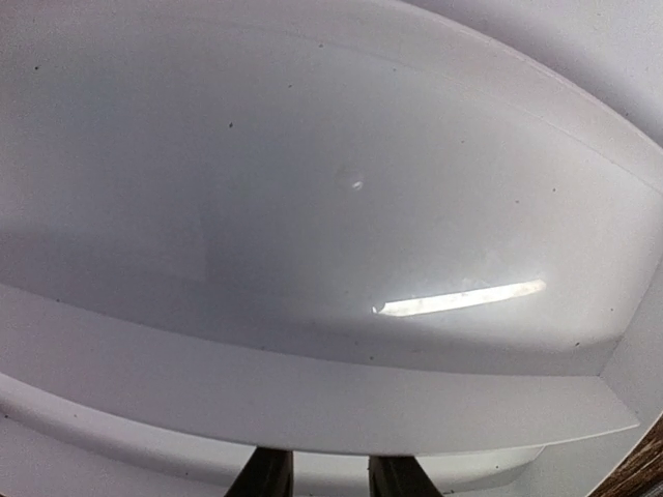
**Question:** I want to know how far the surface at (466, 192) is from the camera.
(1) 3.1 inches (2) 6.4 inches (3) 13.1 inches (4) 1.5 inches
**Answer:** 1

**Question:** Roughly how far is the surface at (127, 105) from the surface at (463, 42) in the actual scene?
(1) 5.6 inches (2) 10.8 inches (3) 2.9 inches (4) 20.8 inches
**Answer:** 3

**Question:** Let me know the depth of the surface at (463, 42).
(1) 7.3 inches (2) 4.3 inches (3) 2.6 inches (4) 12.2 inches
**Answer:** 3

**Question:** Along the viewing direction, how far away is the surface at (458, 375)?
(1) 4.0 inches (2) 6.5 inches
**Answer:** 1

